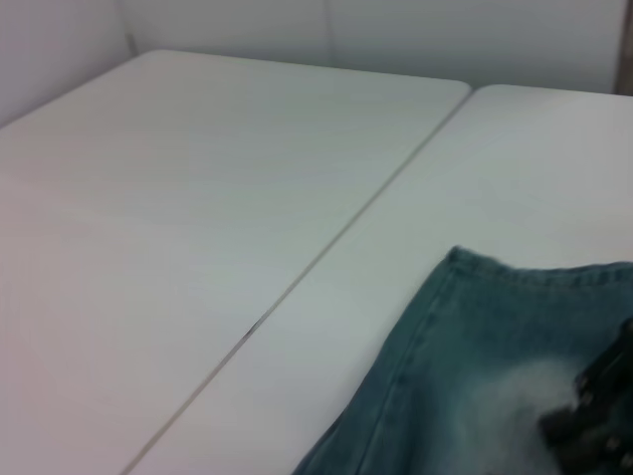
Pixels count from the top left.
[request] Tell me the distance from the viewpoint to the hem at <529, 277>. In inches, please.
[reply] 19 inches
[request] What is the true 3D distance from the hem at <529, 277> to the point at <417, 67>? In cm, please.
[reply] 48 centimeters
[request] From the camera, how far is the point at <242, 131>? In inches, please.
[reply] 31 inches
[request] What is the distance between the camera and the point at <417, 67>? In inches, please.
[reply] 35 inches
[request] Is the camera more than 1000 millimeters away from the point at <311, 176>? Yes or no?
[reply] no
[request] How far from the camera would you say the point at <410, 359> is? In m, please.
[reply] 0.43 meters
